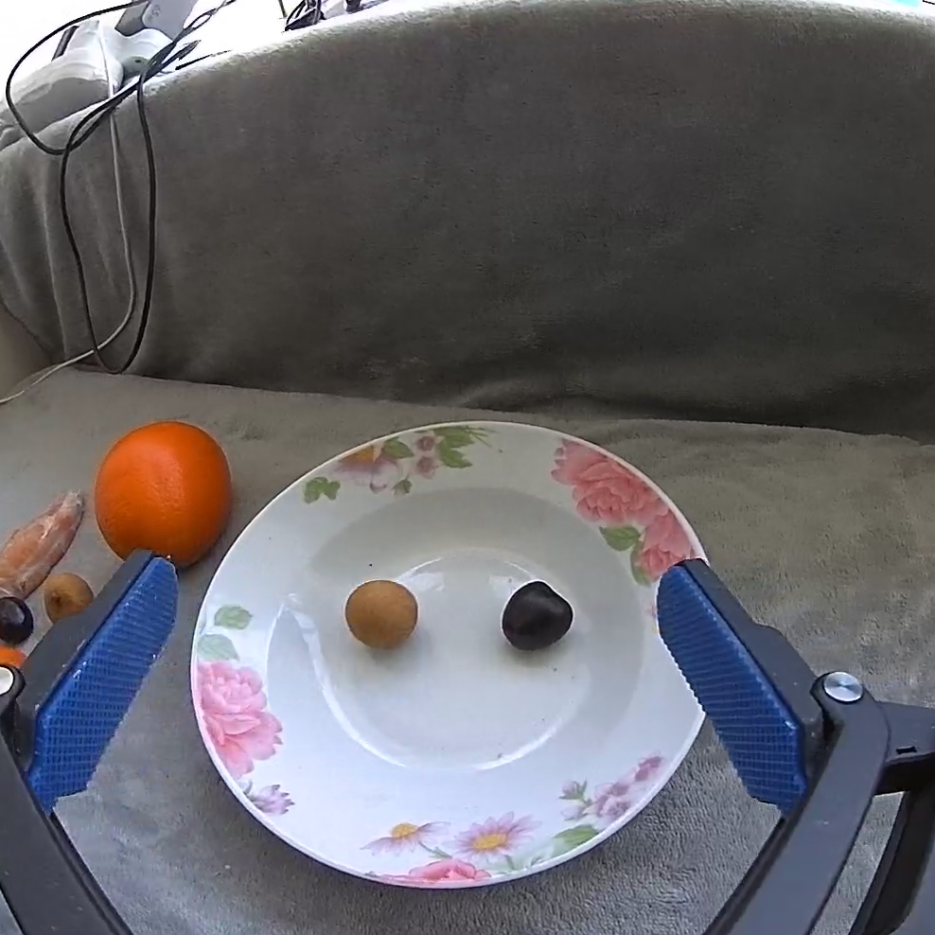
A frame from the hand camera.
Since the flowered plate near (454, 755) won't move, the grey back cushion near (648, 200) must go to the left in the image to meet it.
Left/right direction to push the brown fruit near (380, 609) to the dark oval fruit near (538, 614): right.
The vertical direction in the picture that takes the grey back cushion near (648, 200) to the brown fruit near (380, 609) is down.
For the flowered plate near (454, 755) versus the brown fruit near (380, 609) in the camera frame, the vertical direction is down.
